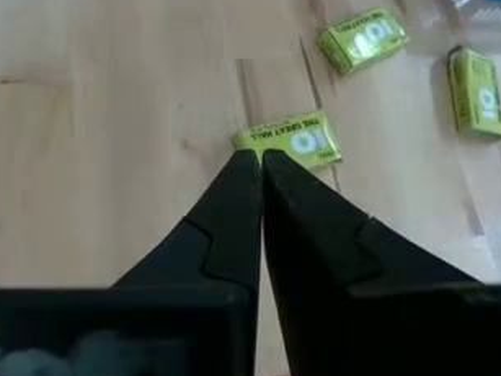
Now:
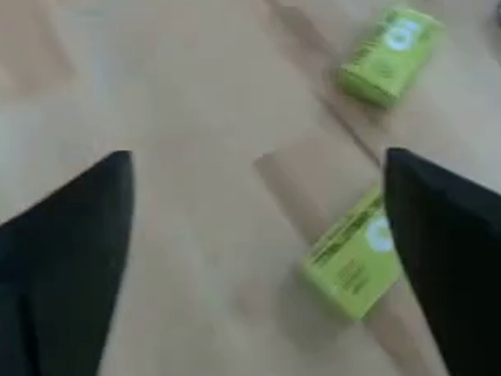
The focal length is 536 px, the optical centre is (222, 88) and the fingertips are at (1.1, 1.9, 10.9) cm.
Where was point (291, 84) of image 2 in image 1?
[284, 23]
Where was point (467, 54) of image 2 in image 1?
[413, 67]
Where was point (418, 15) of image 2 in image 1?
[395, 24]
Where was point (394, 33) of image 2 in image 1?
[373, 26]
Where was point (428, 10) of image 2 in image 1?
[402, 25]
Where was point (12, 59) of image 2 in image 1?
out of view
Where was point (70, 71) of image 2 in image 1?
out of view
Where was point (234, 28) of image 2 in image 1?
out of view
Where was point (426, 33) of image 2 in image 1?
[395, 39]
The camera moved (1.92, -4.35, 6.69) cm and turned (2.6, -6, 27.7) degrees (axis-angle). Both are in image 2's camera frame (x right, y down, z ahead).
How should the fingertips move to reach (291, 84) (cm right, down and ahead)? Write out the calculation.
Match in image 1: (284, 23)
Lens distortion: small
Corrected for the turn = (284, 23) rotated by (-2.6, 6, -27.7) degrees = (307, 11)
Shift in y = 11 - 84 = -73 px
Pixels from centre = 11 - 88 = -77 px
Depth = (focal length * move down - pixels from centre * move ahead) / shift = (536 * (-4.35) - (-77) * 6.69) / (-73) = (-2331.6 - (-515.13)) / (-73) = -1816.47 / (-73) = 24.9 cm
Right of the camera = (x - centre x) * depth / focal length = (291 - 222) * 24.9 / 536 = 3.2 cm
Down from the camera = (y - centre y) * depth / focal length = (84 - 88) * 24.9 / 536 = -0.2 cm
From the fingertips = (right, down, depth) - fingertips = (3.2, -0.2, 24.9) - (1.1, 1.9, 10.9) = (2.1, -2.1, 14.0) cm
Between the fingers? no
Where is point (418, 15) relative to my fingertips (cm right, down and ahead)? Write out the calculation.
Match in image 1: (395, 24)
Lens distortion: small
Corrected for the turn = (395, 24) rotated by (-2.6, 6, -27.7) degrees = (409, -43)
Shift in y = -43 - 15 = -58 px
Pixels from centre = -43 - 88 = -131 px
Depth = (focal length * move down - pixels from centre * move ahead) / shift = (536 * (-4.35) - (-131) * 6.69) / (-58) = (-2331.6 - (-876.39)) / (-58) = -1455.21 / (-58) = 25.1 cm
Right of the camera = (x - centre x) * depth / focal length = (418 - 222) * 25.1 / 536 = 9.2 cm
Down from the camera = (y - centre y) * depth / focal length = (15 - 88) * 25.1 / 536 = -3.4 cm
From the fingertips = (right, down, depth) - fingertips = (9.2, -3.4, 25.1) - (1.1, 1.9, 10.9) = (8.1, -5.3, 14.2) cm
Between the fingers? no
